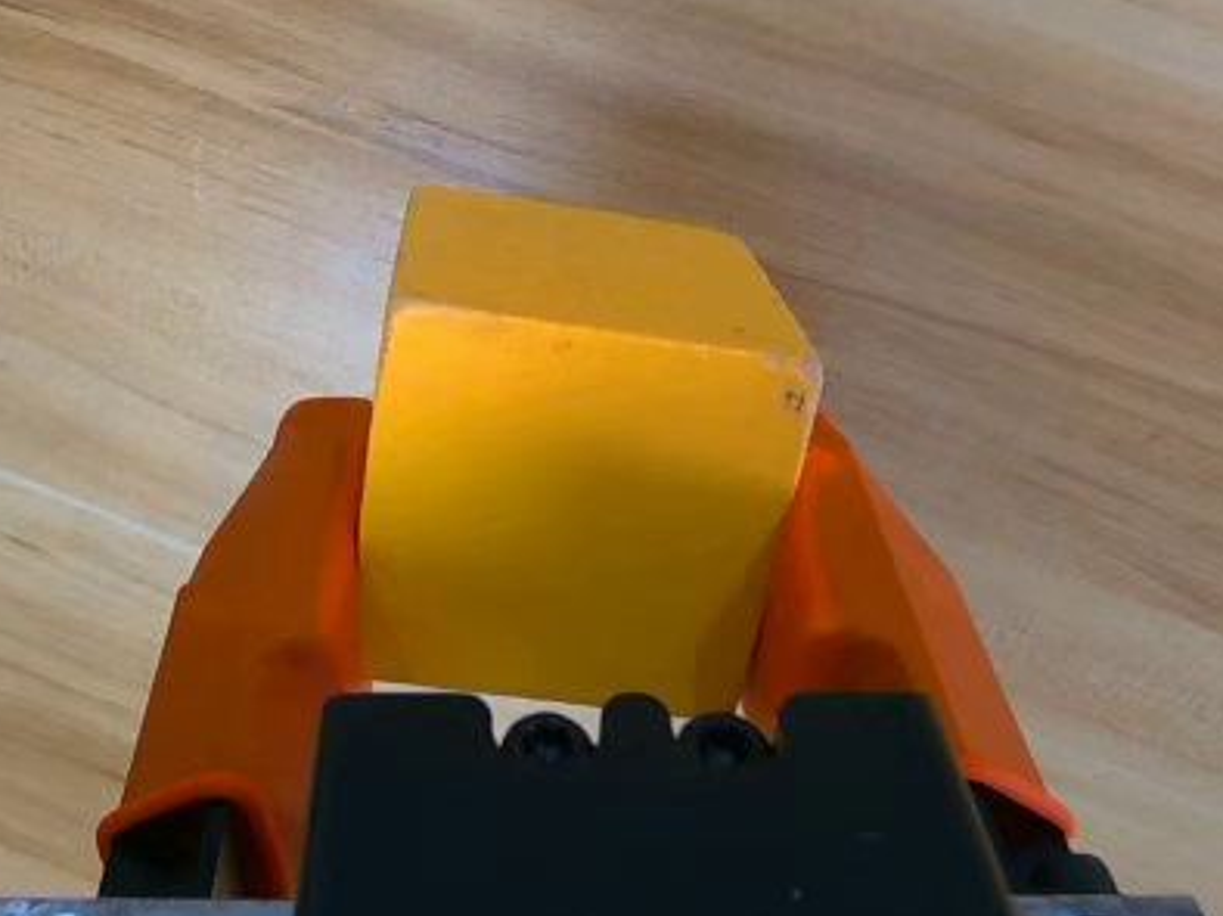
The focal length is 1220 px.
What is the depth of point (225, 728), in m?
0.095
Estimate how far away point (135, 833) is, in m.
0.089
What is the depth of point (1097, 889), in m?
0.088
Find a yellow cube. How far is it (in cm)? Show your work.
Location: (597, 374)
Edge pixels: (375, 427), (793, 487)
Apparent span = sqrt((793 - 375)^2 + (487 - 427)^2) = 422 px
Actual span ≈ 4.1 cm
Distance = focal length * actual span / apparent span = 1220 * 4.1 / 422 = 11.9 cm
